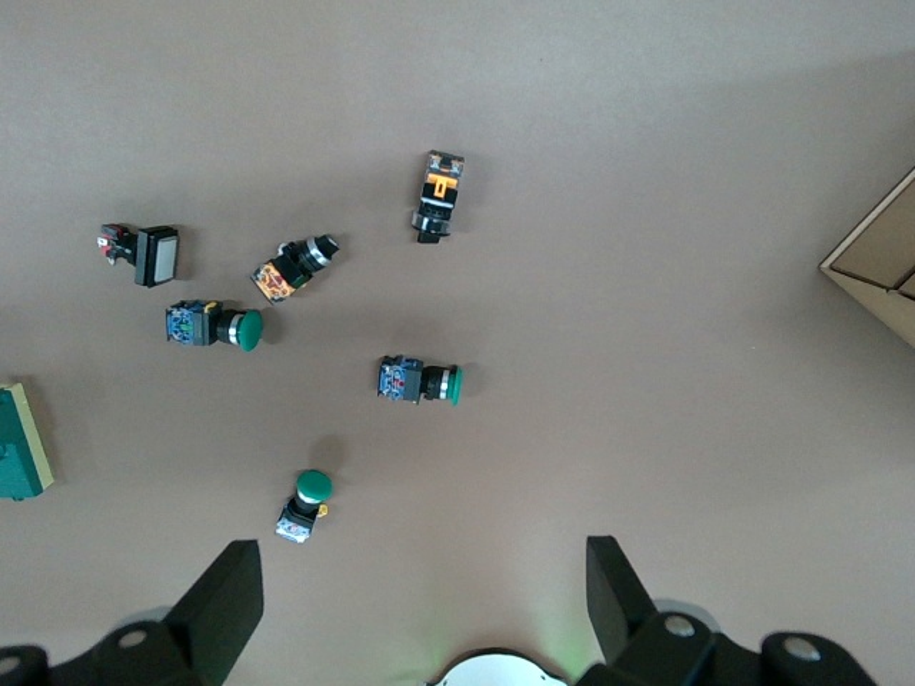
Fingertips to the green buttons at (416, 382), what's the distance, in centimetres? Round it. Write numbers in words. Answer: thirty-six centimetres
